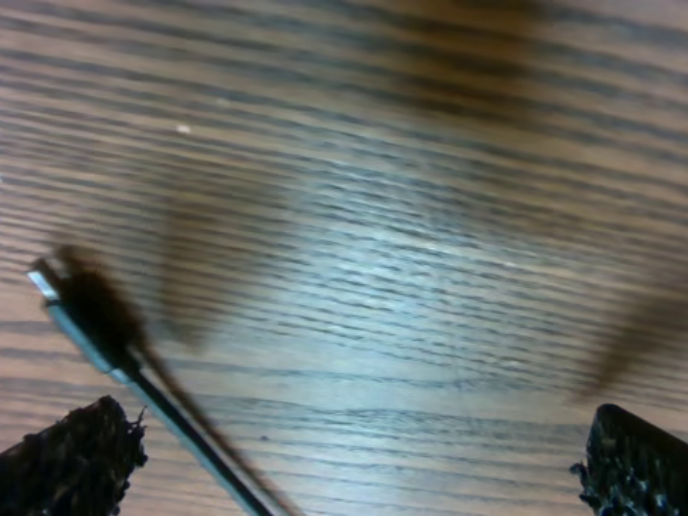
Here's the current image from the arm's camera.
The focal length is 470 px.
**From the camera, how far is the spot at 228,479? In mm, please. Roughly is fine.**
133 mm

**Estimate the extra distance from the camera to the spot at 381,426 compared with the spot at 99,166. In mm, please. Roughly is fine.**
30 mm

**Seen from the camera, which is farther off, the spot at 301,138 or the spot at 503,439?**
the spot at 503,439

**Find the distance between the spot at 584,460 and the camera. In mm, please. Roughly is fine.**
114 mm

